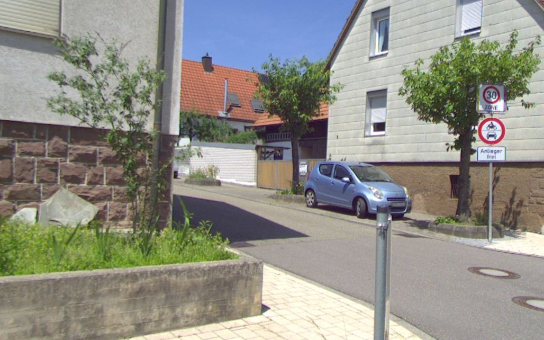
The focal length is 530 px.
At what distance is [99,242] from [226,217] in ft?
21.8

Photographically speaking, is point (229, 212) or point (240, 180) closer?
point (229, 212)

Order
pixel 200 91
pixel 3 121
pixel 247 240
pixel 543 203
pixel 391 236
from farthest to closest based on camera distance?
pixel 200 91, pixel 543 203, pixel 391 236, pixel 247 240, pixel 3 121

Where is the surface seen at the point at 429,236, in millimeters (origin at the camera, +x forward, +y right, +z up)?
(11426, 3493, -1406)

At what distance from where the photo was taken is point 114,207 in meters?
7.05

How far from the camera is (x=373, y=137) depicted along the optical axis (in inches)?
716

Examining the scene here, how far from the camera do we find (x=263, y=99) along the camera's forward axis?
16.9 meters

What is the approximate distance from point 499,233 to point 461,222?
0.86 meters

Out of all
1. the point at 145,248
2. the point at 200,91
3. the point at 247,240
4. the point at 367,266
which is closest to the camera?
the point at 145,248

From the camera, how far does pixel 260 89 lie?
673 inches

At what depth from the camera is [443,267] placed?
794 cm

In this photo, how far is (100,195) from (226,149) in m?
20.3

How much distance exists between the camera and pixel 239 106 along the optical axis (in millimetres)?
44824

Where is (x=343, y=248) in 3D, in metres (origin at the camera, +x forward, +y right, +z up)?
(8.97, 1.24, -1.30)

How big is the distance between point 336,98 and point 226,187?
6761 mm

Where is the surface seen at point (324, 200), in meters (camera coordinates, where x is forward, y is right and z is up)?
(15.58, 1.56, -0.88)

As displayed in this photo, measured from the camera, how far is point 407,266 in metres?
7.92

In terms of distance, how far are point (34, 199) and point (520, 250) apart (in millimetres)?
8696

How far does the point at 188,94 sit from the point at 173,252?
38847 mm

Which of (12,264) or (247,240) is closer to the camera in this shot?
(12,264)

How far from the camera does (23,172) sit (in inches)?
255

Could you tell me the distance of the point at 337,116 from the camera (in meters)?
19.9

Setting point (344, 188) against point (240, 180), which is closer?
point (344, 188)
